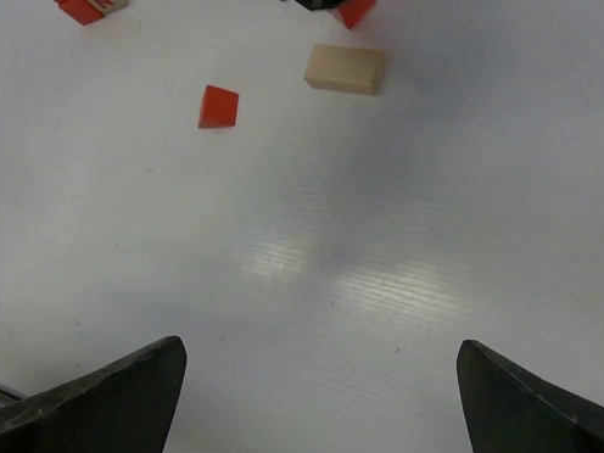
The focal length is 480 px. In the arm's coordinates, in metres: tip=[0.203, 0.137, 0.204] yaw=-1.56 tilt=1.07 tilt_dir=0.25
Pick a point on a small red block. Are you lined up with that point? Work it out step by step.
Small red block: pixel (219, 102)
Going straight down, the gripper lands at: (438, 356)
Gap right in the picture ≈ -0.177 m
Gap up in the picture ≈ 0.213 m
Picture right, in the arm's axes = (cos(yaw), sin(yaw)) = (cos(-1.56), sin(-1.56)) = (0.011, -1.000)
Picture up, in the arm's axes = (-sin(yaw), cos(yaw)) = (1.000, 0.011)
Move = gap right · picture right + gap up · picture up = -0.177 · (0.011, -1.000) + 0.213 · (1.000, 0.011) = (0.211, 0.179) m
New position = tip + move = (0.203, 0.137) + (0.211, 0.179) = (0.414, 0.316) m
Length of the move = √(0.211² + 0.179²) = 0.277 m
Lined up (within 0.02 m)? 0.277 ≥ 0.02, so no
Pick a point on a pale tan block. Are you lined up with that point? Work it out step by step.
Pale tan block: pixel (352, 70)
Going straight down, the gripper lands at: (438, 356)
Gap right in the picture ≈ -0.054 m
Gap up in the picture ≈ 0.211 m
Picture right, in the arm's axes = (cos(yaw), sin(yaw)) = (cos(-1.56), sin(-1.56)) = (0.011, -1.000)
Picture up, in the arm's axes = (-sin(yaw), cos(yaw)) = (1.000, 0.011)
Move = gap right · picture right + gap up · picture up = -0.054 · (0.011, -1.000) + 0.211 · (1.000, 0.011) = (0.210, 0.056) m
New position = tip + move = (0.203, 0.137) + (0.210, 0.056) = (0.413, 0.193) m
Length of the move = √(0.210² + 0.056²) = 0.217 m
Lined up (within 0.02 m)? 0.217 ≥ 0.02, so no
